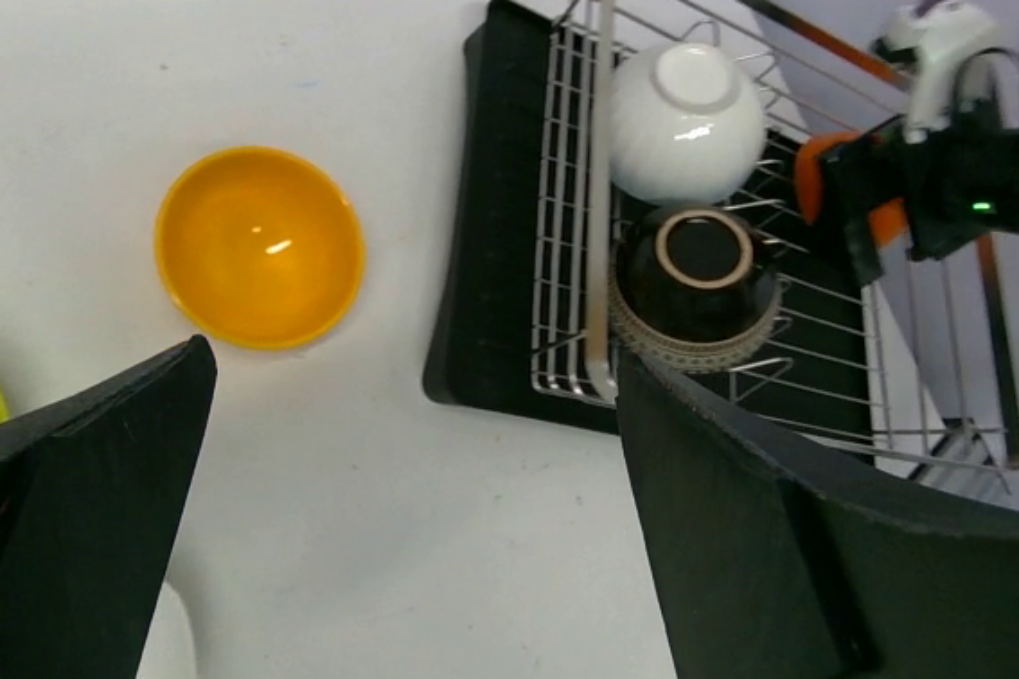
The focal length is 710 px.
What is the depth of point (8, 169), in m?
0.374
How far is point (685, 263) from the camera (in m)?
0.405
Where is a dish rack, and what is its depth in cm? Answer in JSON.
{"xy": [845, 354], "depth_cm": 60.3}
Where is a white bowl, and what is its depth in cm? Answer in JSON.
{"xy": [689, 135], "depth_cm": 43.5}
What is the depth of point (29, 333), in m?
0.361
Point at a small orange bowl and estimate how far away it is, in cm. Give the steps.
Location: (257, 234)
Opposite edges: (155, 248), (363, 248)
Apparent size = 363 - 155 = 208 px
Actual size ~ 11.1 cm
Depth = focal length * actual size / apparent size = 710 * 11.1 / 208 = 37.9 cm
